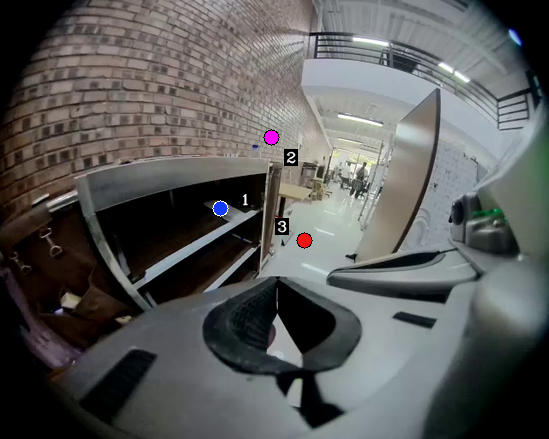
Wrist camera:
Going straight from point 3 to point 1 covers 1.55m.
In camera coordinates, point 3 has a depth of 1.98m.
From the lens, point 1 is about 0.69m away.
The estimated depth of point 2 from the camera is 1.55m.
